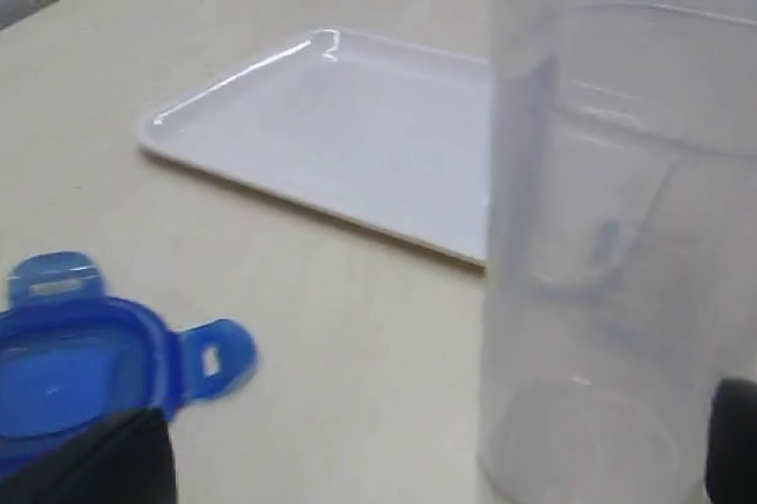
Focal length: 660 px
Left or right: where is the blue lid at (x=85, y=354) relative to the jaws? Left.
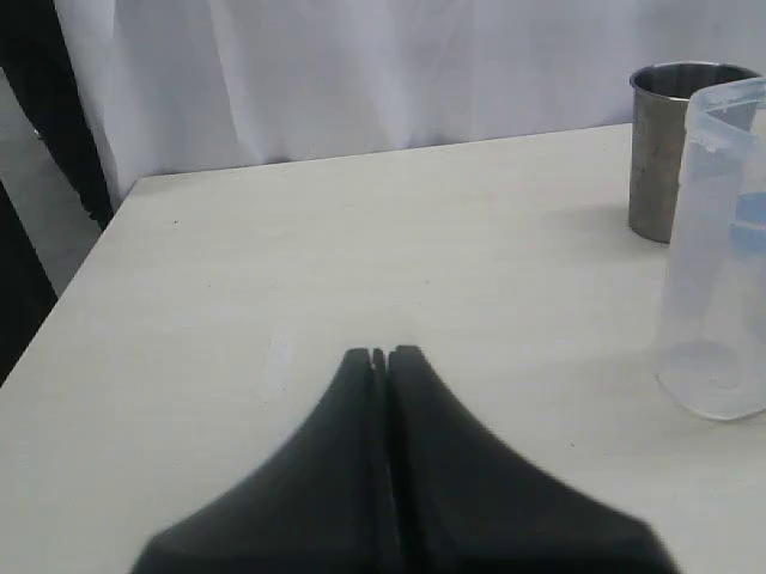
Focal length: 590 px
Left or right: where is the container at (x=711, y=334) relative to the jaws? Right.
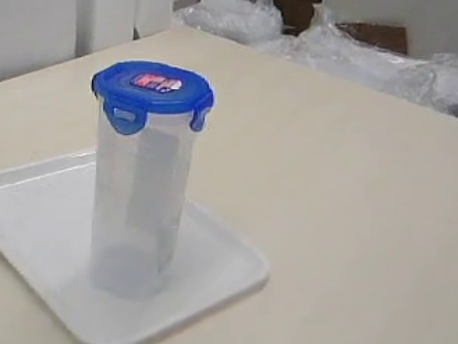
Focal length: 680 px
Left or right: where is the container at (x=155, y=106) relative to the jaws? Left.
